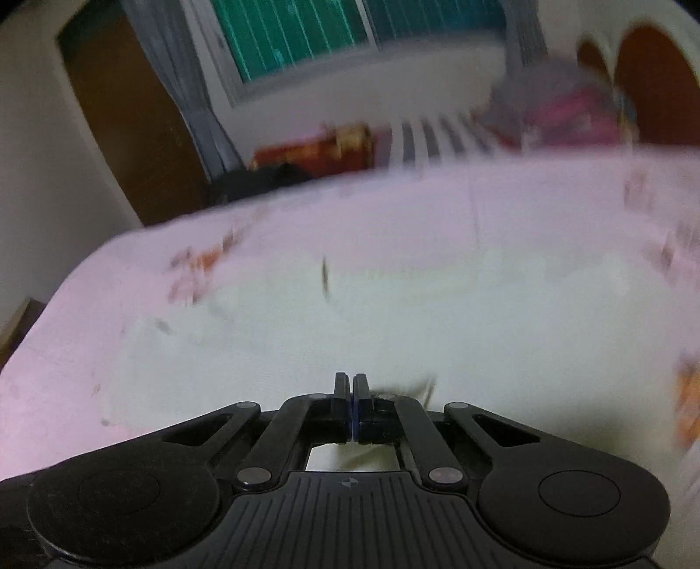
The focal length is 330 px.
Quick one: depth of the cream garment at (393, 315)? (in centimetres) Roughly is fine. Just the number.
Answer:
25
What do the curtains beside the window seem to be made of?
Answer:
They seem to be made of a soft grey fabric that hangs in folds.
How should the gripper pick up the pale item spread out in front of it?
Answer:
Pinch a loose edge or raised fold gently and lift slowly so that it doesn't snag or drag the sheet beneath it.
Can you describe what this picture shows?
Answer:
A black two-fingered gripper points towards a pale piece of fabric spread over a pink patterned sheet, with a curtained window and blurry household items in the background.
